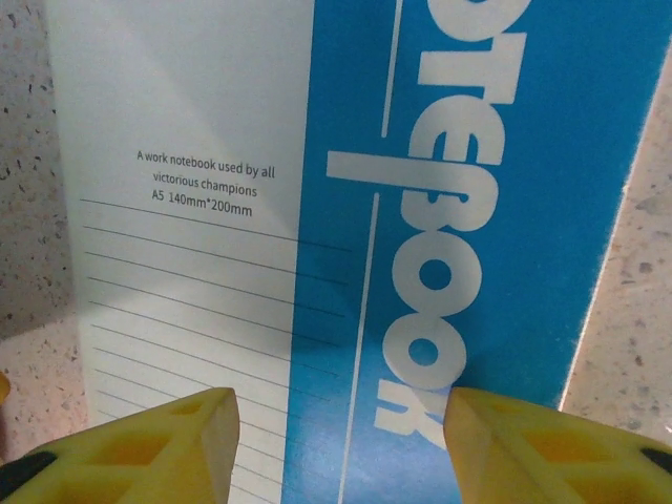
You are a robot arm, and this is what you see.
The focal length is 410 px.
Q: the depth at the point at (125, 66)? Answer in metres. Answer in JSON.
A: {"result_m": 0.104}
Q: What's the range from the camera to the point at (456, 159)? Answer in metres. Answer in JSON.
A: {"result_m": 0.080}
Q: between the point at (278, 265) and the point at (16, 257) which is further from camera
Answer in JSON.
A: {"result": "point at (16, 257)"}
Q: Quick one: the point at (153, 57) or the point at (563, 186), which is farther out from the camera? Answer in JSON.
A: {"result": "point at (153, 57)"}
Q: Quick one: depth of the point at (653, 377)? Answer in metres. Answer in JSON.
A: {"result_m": 0.077}
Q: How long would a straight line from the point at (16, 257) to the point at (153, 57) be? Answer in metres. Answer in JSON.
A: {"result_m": 0.092}
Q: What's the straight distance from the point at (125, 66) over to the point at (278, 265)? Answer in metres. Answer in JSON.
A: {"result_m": 0.065}
